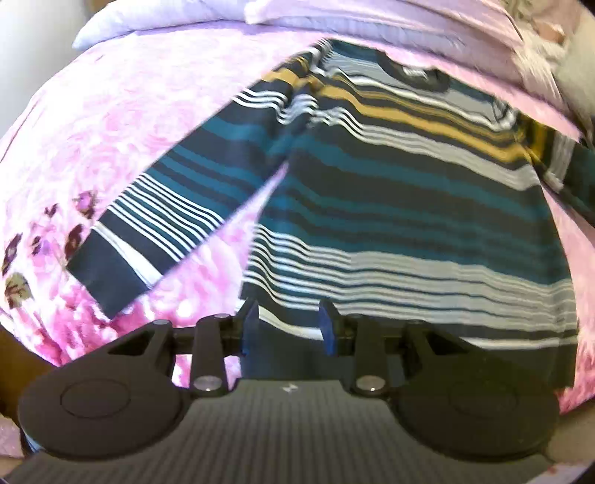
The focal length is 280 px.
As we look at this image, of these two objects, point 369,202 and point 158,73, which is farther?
point 158,73

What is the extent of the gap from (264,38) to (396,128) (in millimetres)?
403

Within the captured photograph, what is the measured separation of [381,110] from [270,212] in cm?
24.7

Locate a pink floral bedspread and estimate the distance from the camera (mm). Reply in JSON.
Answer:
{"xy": [111, 111], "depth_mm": 365}

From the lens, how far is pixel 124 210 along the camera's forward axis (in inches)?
10.06

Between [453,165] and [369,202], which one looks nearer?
[369,202]

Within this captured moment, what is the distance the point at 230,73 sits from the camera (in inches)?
16.74

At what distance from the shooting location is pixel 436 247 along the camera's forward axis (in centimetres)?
24.9

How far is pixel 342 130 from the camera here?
0.327 m

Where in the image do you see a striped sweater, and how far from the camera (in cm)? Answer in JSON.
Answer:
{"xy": [409, 208], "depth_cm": 27.5}

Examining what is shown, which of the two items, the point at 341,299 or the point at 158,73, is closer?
the point at 341,299

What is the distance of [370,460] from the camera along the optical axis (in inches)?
1.42

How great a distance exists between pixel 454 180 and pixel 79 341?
0.451 m

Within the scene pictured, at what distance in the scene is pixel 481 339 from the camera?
19.7cm

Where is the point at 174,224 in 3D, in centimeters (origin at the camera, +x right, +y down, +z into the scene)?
(-11.3, -1.0, 25.2)

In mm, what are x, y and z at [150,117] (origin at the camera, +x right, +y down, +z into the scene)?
(-214, -177, 353)

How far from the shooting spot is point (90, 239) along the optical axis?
0.233 m

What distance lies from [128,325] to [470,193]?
15.69 inches

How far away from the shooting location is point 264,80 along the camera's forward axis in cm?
37.8
